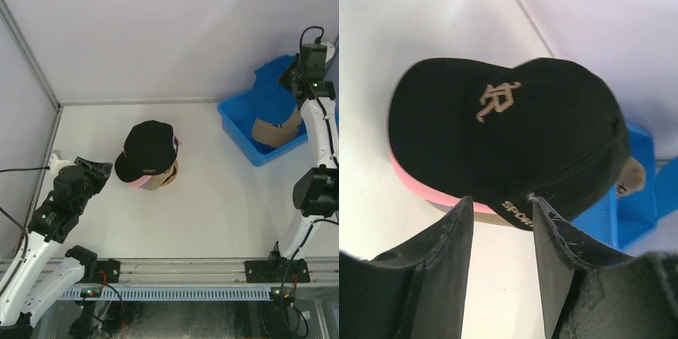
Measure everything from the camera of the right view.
Length of the black hat located at x=511, y=135 (longest side) in millimeters? Roughly is fine. Just the number. 238
Does the black hat located at x=511, y=135 measure less than 310 millimeters from side to side? Yes.
i need the depth for the black hat located at x=511, y=135
In millimeters, please. Roughly is fine. Just the number. 245
